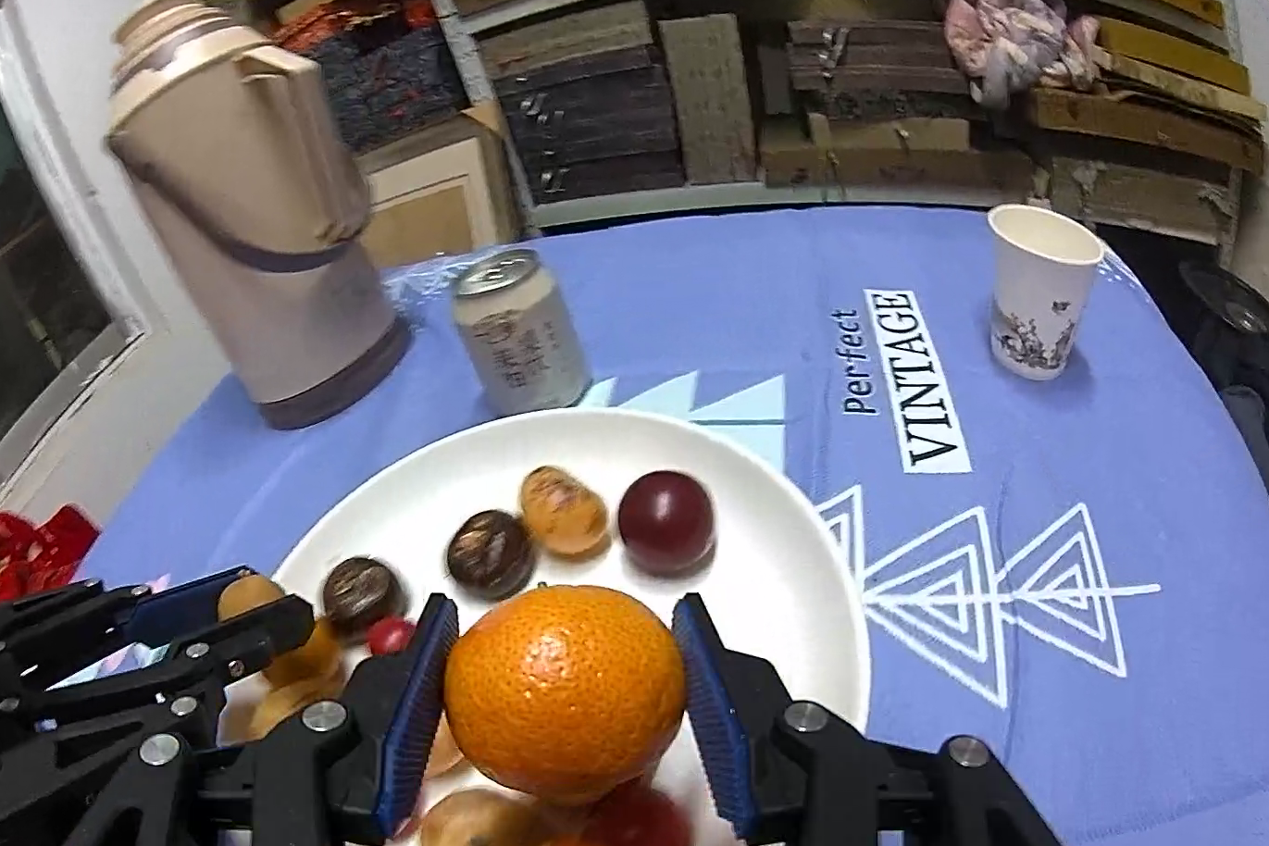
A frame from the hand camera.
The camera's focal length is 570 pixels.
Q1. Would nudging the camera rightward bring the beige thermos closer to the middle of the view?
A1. no

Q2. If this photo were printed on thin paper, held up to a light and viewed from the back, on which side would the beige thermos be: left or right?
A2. right

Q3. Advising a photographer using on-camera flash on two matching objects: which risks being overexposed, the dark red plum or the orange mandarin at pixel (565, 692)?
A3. the orange mandarin

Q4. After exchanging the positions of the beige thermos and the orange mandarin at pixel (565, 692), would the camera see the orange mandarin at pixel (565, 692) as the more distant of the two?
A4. yes

